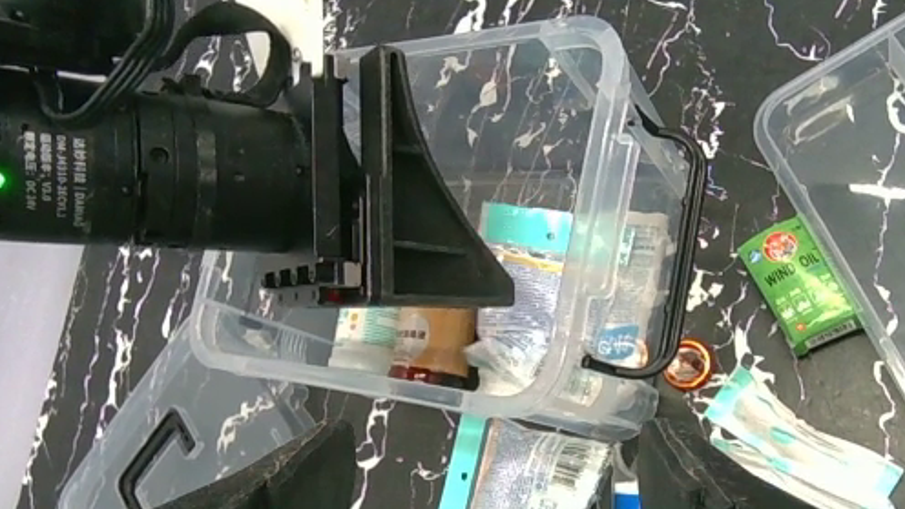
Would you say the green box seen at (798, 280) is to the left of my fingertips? No.
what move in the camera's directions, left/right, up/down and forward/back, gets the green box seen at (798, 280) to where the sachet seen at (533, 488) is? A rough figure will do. Left by 12 centimetres, down by 10 centimetres, forward by 5 centimetres.
